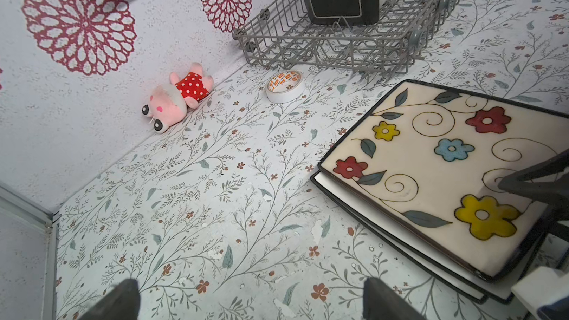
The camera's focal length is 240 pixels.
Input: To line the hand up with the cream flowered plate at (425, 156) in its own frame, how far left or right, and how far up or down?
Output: right by 0.225 m / down by 0.048 m
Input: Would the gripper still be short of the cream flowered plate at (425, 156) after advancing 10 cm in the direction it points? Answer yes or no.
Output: yes
